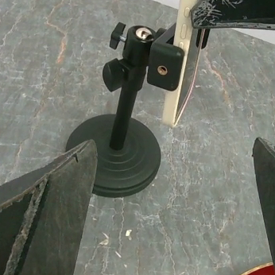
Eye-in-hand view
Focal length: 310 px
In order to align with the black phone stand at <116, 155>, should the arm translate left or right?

Left.

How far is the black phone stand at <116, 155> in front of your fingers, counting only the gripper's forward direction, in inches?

4.2 inches.

